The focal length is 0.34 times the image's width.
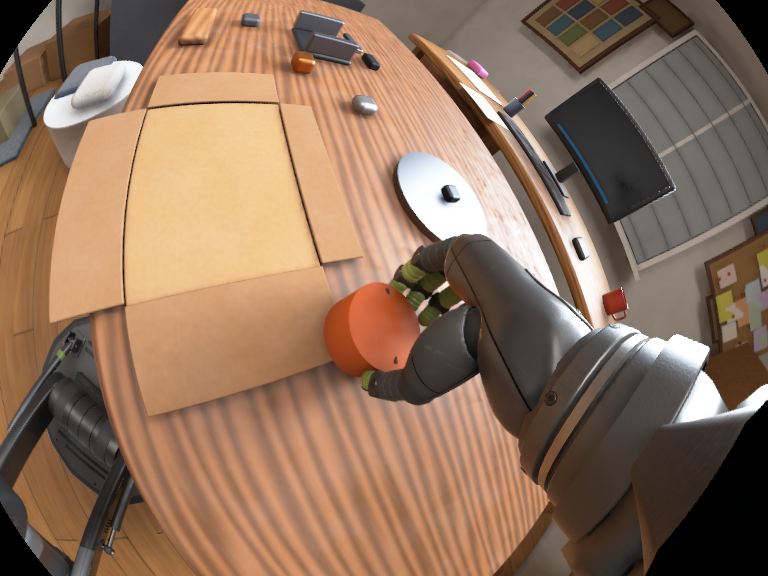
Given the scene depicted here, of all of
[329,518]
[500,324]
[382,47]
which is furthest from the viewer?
[382,47]

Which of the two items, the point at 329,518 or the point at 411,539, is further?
the point at 411,539

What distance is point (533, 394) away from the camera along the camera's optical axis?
0.201ft

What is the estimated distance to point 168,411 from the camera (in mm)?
115

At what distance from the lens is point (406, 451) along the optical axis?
20.1cm

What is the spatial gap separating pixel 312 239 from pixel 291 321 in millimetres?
78

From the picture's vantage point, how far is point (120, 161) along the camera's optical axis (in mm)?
130

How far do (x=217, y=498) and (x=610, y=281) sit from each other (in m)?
2.606

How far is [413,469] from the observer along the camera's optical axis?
197 mm

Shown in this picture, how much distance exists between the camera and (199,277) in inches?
6.18

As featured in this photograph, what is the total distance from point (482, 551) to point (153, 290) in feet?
1.414

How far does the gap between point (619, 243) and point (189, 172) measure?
2.566 m

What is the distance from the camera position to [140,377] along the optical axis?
0.111 m

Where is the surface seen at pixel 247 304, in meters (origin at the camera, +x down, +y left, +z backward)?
(0.012, 0.096, -0.169)

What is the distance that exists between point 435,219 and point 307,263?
0.551 ft

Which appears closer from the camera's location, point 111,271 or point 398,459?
point 111,271

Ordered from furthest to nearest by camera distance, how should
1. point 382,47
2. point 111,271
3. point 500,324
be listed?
point 382,47 → point 111,271 → point 500,324

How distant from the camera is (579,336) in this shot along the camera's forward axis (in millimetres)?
65

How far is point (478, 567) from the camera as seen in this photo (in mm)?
181

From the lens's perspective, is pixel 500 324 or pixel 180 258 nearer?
pixel 500 324

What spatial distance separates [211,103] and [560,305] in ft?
1.174

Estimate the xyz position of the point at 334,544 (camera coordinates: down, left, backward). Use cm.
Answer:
(20.4, 3.9, -13.7)

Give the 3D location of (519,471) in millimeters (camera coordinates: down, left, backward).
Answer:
(247, -183, -264)
